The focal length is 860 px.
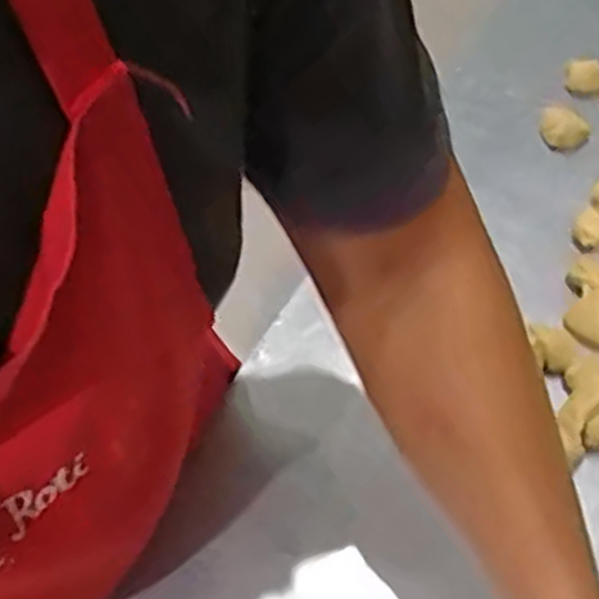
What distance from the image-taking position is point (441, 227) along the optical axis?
39.4 cm

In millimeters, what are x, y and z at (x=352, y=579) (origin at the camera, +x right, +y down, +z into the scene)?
(34, 182, 542)

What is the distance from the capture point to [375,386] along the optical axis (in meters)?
0.43

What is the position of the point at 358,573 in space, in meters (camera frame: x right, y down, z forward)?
(0.039, 0.179, 0.543)

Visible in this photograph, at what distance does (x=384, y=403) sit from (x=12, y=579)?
0.619ft

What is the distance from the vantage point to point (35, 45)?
225mm

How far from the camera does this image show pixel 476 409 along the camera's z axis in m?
0.40

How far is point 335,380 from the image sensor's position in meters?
0.60

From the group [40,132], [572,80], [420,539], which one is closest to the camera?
[40,132]

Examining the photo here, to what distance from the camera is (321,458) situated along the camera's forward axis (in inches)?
22.82

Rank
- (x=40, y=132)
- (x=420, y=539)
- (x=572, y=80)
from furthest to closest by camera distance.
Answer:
(x=572, y=80) > (x=420, y=539) > (x=40, y=132)

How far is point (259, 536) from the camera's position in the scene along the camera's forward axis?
1.841 feet

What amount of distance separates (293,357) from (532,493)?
250 millimetres

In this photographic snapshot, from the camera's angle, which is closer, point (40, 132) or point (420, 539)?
point (40, 132)

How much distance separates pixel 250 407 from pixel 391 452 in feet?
0.35

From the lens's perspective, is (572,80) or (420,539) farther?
(572,80)

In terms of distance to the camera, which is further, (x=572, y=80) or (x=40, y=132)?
(x=572, y=80)

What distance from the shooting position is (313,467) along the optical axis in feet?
1.90

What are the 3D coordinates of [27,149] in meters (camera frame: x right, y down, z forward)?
(-0.071, -0.039, 0.238)

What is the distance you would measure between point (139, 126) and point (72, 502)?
0.16 metres

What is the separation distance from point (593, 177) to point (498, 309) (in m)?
0.34

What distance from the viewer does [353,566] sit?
54.6 centimetres

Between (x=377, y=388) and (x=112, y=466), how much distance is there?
5.49 inches
